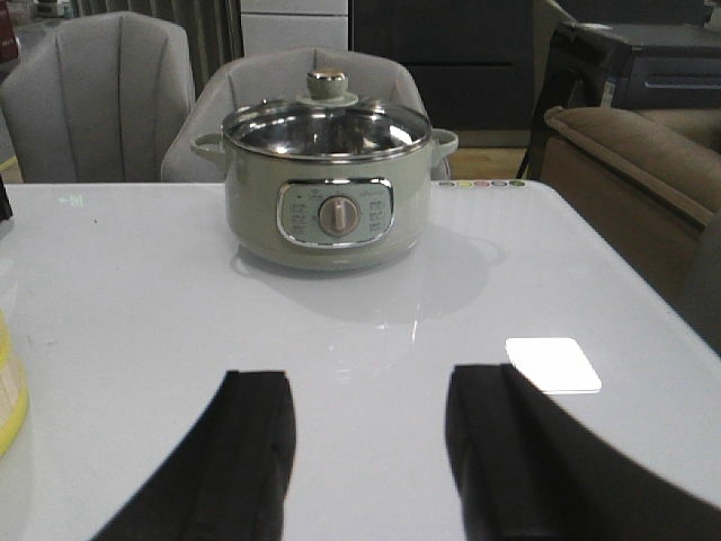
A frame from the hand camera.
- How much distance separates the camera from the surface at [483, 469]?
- approximately 8 centimeters
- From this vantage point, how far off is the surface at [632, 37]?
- approximately 177 centimeters
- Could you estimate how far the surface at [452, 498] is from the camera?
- approximately 36 centimeters
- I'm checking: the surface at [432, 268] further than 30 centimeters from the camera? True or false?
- true
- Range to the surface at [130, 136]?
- approximately 145 centimeters
